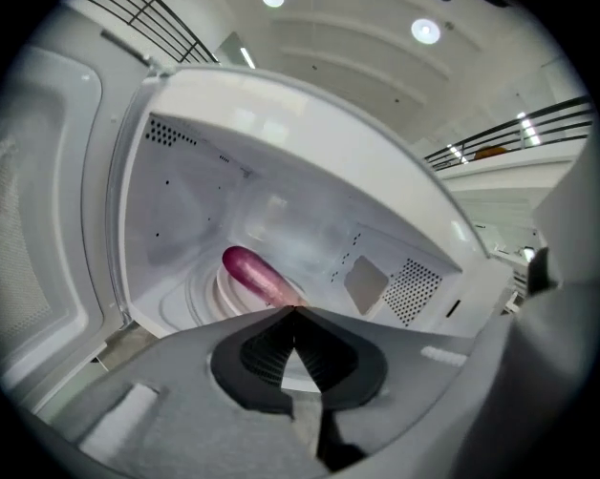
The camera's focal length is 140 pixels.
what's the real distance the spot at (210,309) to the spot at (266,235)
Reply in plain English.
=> The segment joining the spot at (210,309) and the spot at (266,235) has a length of 23 cm.
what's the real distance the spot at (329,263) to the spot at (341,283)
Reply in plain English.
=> The segment joining the spot at (329,263) and the spot at (341,283) has a length of 8 cm.
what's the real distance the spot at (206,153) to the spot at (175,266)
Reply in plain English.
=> The segment joining the spot at (206,153) and the spot at (175,266) has a length of 16 cm.
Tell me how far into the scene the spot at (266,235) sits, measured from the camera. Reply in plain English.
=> Looking through the camera, the spot at (266,235) is about 36 cm away.
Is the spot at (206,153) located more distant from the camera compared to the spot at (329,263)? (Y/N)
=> N
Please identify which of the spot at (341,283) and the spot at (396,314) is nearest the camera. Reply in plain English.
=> Of the spot at (341,283) and the spot at (396,314), the one in front from the camera's view is the spot at (396,314).
